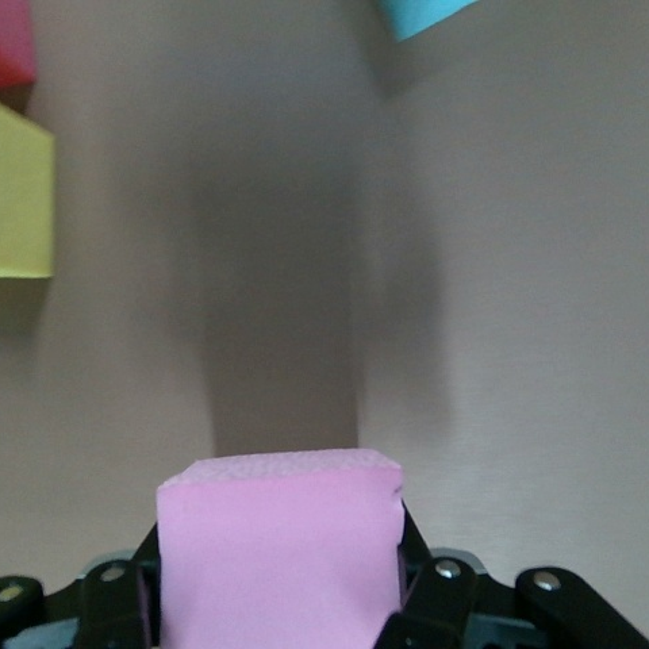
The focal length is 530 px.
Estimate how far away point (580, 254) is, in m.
0.208
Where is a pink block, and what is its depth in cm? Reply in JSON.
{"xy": [280, 541], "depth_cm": 11.7}
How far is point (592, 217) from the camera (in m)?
0.208
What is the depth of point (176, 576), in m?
0.115
